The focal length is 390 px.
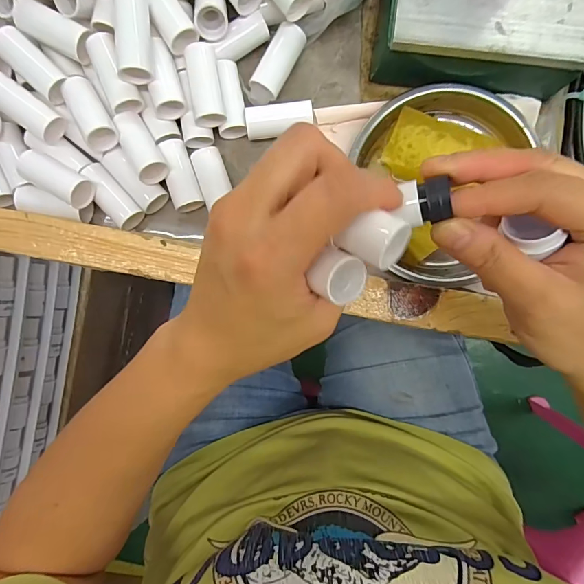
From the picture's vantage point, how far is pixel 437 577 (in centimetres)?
21.1

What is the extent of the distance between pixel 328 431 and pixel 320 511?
0.238 feet

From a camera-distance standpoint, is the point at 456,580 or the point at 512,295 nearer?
the point at 512,295

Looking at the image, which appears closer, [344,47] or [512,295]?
[512,295]

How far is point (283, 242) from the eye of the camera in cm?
14.5

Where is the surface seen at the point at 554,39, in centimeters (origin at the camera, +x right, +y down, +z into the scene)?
(15.3, -14.8, 23.7)

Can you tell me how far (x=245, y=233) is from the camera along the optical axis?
0.494 feet

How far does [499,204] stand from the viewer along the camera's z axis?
16.8 centimetres

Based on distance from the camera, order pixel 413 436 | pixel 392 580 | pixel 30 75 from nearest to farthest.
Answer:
pixel 392 580 → pixel 30 75 → pixel 413 436

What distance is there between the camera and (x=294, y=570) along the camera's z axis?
0.211 metres

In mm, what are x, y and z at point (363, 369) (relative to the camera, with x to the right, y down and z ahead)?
(73, 80, 405)

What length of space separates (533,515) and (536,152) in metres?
0.599

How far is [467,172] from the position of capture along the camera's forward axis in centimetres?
17.6

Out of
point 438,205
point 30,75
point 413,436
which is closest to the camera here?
point 438,205

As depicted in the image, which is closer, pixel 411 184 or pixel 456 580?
pixel 411 184

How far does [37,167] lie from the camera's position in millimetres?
249

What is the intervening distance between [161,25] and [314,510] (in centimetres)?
34.6

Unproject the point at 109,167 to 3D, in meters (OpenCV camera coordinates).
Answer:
(-0.127, -0.086, 0.269)

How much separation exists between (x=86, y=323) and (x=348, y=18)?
432mm

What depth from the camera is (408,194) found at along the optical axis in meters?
0.176

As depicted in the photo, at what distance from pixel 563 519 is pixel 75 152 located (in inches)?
28.36

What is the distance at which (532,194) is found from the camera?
0.163 meters

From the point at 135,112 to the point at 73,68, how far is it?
52 millimetres
